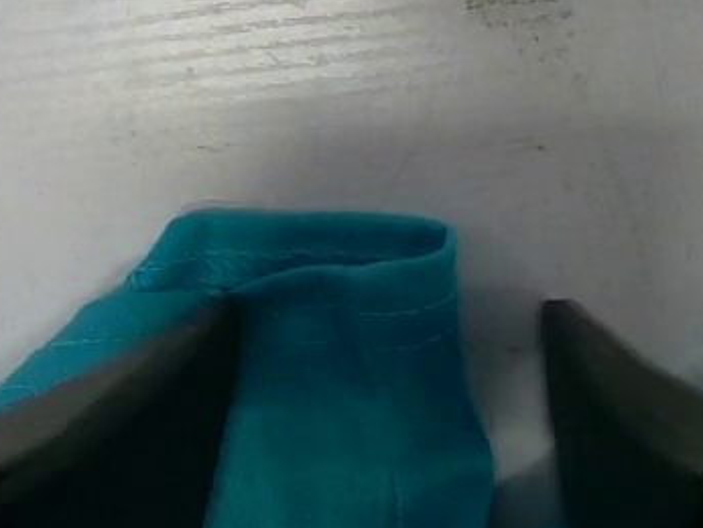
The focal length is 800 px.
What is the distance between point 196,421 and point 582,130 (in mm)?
81

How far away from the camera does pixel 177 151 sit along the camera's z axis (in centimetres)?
14.9

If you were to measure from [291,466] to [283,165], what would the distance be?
2.26 inches

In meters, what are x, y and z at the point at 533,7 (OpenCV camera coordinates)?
(0.031, -0.044, 0.133)

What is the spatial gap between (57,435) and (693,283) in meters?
0.112

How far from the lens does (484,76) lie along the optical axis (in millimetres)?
138

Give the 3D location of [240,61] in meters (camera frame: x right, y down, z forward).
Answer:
(-0.020, -0.036, 0.142)

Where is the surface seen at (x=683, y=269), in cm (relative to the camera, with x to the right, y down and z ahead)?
(6.2, 0.1, 14.4)

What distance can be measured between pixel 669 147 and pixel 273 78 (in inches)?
2.82

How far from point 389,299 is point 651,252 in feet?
0.162

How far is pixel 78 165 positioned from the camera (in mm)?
153

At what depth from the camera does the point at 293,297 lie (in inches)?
5.62

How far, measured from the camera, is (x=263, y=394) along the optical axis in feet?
0.500

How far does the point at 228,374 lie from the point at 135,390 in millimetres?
45

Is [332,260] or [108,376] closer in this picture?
[108,376]

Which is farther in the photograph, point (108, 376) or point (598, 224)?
point (598, 224)

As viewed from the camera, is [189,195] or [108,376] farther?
[189,195]

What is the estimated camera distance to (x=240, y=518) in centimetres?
16.1

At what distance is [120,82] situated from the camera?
0.146 meters

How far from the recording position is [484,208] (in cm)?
14.5

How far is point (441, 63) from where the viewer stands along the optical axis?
0.452ft
